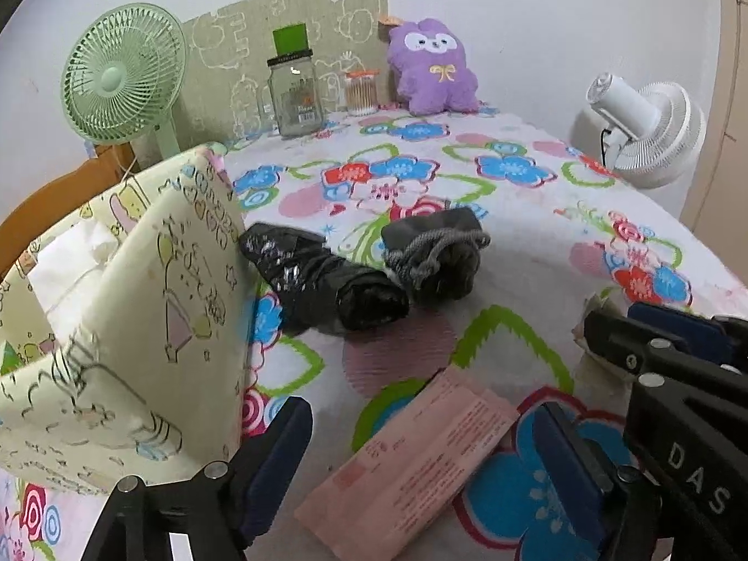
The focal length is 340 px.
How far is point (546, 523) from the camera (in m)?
0.103
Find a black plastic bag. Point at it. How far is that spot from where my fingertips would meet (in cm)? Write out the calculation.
Where the fingertips would meet: pixel (418, 399), depth ≈ 13.1 cm
Black plastic bag: pixel (329, 293), depth ≈ 15.1 cm
Forward = object depth - fingertip depth = 15.1 - 13.1 = 2.0 cm
Right of the fingertips ≈ -4.1 cm
Down from the fingertips ≈ -4.3 cm
Straight-line distance = √(forward² + right² + down²) = √(2.0² + (-4.1)² + (-4.3)²) = 6.3 cm
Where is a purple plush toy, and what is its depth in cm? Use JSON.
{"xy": [427, 57], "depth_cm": 43.6}
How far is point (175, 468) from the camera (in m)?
0.082
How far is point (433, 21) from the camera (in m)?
0.456
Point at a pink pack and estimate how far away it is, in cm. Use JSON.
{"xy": [417, 462], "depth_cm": 11.8}
